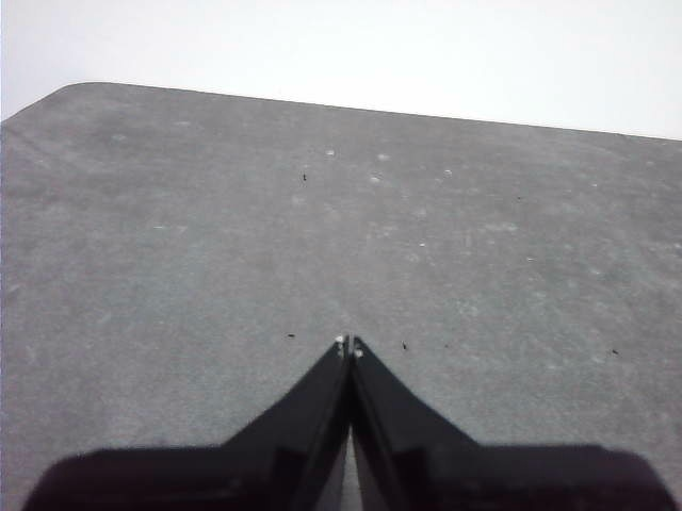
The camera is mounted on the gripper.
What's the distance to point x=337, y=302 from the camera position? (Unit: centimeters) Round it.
35 centimeters.
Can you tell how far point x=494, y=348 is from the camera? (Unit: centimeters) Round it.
32 centimeters.
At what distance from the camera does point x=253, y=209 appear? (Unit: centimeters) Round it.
45 centimeters.
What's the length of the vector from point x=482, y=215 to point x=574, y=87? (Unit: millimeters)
412 millimeters.
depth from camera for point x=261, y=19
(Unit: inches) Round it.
27 inches.
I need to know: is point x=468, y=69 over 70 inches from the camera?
No.
